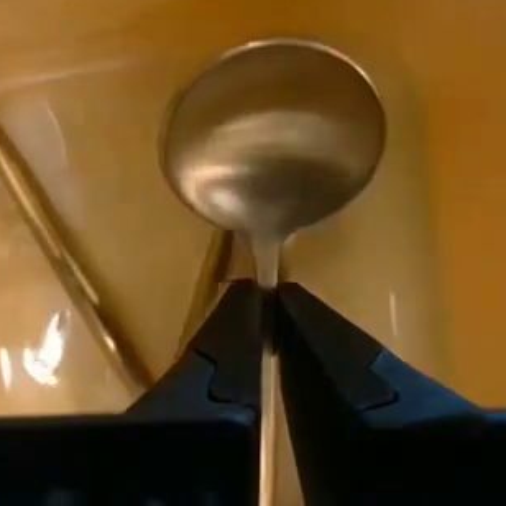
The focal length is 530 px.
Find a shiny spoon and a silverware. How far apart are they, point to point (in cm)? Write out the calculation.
Shiny spoon: at (275, 128), depth ≈ 10.7 cm
Silverware: at (23, 186), depth ≈ 12.5 cm
Difference across the image ≈ 5.9 cm
Depth difference = 12.5 − 10.7 = 1.8 cm
Distance = √(difference across the image² + depth difference²) = √(5.9² + 1.8²) = 6.2 cm
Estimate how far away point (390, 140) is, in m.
0.135
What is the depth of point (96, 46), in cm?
12.5
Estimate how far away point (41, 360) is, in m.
0.129
